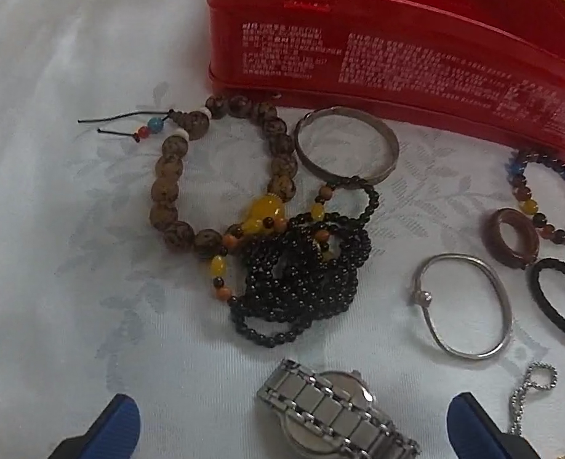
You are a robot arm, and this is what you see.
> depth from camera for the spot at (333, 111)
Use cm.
17.9 cm
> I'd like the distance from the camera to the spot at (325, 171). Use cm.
15.5 cm
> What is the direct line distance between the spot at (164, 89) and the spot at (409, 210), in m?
0.136 m
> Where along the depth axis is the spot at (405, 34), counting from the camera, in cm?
13.8 cm
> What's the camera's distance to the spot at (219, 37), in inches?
5.9 in
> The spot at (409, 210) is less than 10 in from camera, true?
Yes
